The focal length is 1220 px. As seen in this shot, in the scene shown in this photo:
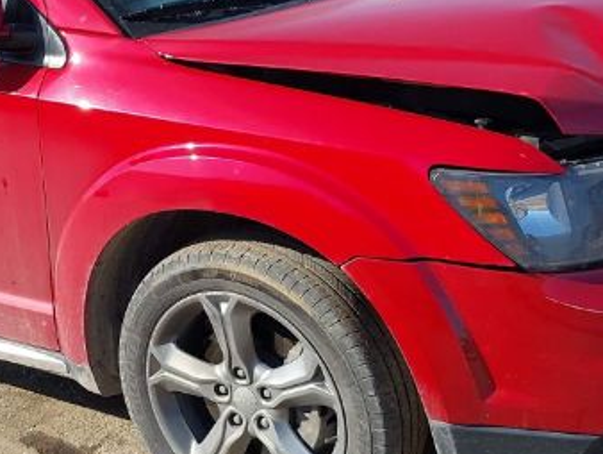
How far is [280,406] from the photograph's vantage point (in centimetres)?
293

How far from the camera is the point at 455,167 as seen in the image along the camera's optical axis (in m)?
2.58

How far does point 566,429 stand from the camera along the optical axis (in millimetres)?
2646

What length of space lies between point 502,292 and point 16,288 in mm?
1429

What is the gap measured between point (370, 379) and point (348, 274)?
24 cm

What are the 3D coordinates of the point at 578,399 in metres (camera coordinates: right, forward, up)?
(0.57, 2.61, -0.36)

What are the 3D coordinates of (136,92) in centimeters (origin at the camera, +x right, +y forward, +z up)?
(-40, 295, 33)

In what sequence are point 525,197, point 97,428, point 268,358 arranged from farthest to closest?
1. point 97,428
2. point 268,358
3. point 525,197

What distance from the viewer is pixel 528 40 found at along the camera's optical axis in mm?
2759

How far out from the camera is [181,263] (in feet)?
9.66

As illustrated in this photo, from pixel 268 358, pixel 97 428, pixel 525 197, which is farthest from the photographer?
pixel 97 428

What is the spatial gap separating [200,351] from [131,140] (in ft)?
1.90

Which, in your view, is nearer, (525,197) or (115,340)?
(525,197)

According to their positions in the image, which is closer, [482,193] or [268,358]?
[482,193]

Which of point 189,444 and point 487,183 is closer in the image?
point 487,183

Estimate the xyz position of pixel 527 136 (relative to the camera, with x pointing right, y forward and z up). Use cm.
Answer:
(47, 261, 19)

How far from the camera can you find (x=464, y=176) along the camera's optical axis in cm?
258

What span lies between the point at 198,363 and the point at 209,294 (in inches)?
8.4

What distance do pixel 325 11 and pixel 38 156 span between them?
0.83m

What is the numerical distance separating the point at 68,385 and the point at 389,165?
181cm

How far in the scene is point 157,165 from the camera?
2.91 m

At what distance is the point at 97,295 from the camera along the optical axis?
10.4 feet

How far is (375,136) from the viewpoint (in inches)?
104
